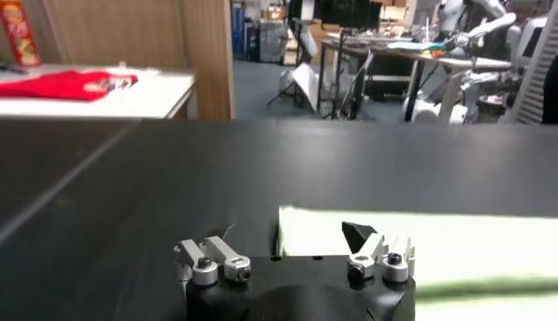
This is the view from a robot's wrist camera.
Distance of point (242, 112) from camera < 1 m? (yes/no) No
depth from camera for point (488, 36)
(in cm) 225.1 cm
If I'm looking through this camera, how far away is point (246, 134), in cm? 50.0 cm
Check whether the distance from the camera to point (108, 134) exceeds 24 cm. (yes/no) Yes
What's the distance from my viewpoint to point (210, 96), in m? 1.103 m
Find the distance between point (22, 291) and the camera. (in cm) 21.4 cm
